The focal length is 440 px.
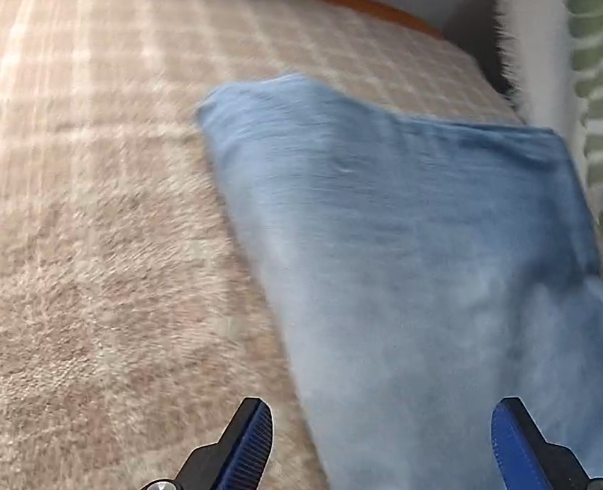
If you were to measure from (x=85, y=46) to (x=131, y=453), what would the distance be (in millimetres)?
232

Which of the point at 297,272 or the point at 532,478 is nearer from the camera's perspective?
the point at 532,478

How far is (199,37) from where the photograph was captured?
0.928ft

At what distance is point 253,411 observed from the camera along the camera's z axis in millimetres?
101

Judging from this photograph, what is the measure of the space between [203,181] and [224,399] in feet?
0.330

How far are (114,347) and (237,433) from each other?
0.065 metres

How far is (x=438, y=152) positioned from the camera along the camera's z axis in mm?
222

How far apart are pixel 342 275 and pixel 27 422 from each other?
120 millimetres

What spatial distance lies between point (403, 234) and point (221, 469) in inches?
5.07

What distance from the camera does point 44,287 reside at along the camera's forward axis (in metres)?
0.135

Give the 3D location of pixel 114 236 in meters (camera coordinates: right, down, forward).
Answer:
(-0.074, -0.005, 0.161)

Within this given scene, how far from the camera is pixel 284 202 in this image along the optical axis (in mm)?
169

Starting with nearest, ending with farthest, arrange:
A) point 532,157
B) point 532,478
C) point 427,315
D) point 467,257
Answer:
point 532,478 < point 427,315 < point 467,257 < point 532,157

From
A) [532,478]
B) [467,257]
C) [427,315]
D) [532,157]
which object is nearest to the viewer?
[532,478]

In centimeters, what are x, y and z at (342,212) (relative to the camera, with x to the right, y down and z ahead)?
(1.6, -1.3, 17.4)

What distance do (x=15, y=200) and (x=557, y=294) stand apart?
10.55 inches

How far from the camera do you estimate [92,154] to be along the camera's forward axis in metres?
0.180

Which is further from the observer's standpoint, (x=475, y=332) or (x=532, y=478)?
(x=475, y=332)

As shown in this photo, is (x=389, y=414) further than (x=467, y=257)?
No

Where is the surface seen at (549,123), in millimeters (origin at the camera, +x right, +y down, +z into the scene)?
(325, -173, 504)

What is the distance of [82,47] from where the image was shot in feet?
0.740

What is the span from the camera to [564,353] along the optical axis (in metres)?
0.181

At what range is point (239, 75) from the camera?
0.884 feet
